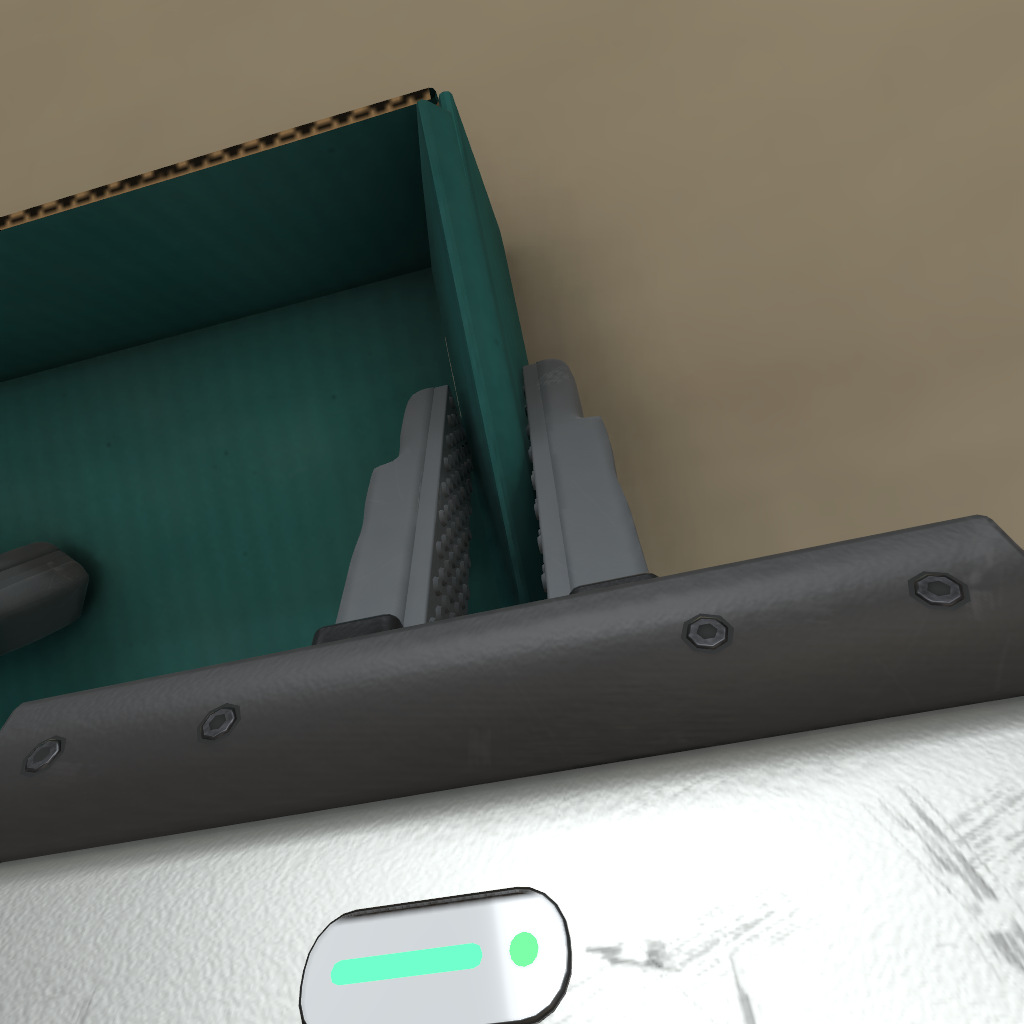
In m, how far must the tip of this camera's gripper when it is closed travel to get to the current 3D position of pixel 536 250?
0.06

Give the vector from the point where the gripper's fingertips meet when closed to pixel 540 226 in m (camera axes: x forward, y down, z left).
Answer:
(0.032, -0.059, -0.012)

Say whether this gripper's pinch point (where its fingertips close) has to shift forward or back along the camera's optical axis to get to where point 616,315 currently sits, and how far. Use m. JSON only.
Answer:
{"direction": "forward", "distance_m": 0.028}

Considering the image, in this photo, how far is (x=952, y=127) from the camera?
0.17m

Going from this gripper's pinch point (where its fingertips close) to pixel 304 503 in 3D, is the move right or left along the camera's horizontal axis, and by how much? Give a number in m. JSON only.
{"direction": "left", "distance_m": 0.058}

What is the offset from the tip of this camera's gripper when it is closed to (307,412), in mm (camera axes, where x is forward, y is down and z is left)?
(37, -5, 57)

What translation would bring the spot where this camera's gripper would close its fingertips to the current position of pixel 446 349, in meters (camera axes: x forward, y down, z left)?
(0.032, -0.023, 0.015)

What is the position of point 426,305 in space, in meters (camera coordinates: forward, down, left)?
(0.183, -0.060, 0.025)

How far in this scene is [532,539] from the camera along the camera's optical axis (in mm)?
113

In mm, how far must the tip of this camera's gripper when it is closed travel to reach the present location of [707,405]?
63

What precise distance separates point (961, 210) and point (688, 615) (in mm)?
173

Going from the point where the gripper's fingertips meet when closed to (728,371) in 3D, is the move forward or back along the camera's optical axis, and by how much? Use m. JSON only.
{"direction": "forward", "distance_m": 0.024}

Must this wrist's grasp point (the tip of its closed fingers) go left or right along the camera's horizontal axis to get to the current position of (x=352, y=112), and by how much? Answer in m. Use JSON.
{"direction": "left", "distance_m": 0.027}

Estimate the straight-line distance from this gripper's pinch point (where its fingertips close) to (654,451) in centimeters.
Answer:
5.2

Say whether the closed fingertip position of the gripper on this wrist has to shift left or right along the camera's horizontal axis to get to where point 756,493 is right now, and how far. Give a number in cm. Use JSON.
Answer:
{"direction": "right", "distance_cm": 7.1}

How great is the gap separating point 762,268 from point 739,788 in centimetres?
16.3

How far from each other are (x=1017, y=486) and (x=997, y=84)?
0.350ft

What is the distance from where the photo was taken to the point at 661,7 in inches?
7.05

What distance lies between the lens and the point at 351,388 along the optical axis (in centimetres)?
18.6

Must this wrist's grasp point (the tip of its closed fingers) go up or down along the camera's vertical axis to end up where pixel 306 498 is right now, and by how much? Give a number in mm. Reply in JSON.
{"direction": "down", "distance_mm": 20}
